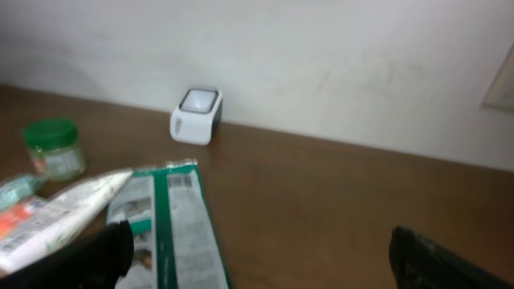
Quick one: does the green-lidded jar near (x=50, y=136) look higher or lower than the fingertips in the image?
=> In the image, the green-lidded jar near (x=50, y=136) appears higher than the fingertips.
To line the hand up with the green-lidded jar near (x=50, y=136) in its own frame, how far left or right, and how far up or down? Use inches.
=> You'd move 11.9 in to the left and 3.0 in down.
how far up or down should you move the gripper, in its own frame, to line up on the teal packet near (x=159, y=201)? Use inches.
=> For the arm to point straight at the teal packet near (x=159, y=201), its up/down shift in the gripper's frame is 6.2 in down.
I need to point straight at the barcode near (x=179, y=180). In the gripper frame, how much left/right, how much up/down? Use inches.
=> The alignment correction needed for the barcode near (x=179, y=180) in the gripper frame is 4.8 in to the left and 6.2 in down.
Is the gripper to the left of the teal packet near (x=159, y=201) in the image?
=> no
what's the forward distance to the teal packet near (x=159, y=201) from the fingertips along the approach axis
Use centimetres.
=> Around 23.3 cm forward.
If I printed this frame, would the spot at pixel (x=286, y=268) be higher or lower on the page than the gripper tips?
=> The spot at pixel (x=286, y=268) is lower in the frame.
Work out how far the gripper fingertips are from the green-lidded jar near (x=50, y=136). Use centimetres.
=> That's about 41.7 cm.
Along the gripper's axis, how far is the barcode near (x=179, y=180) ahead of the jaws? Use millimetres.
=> 284 mm along the approach axis.
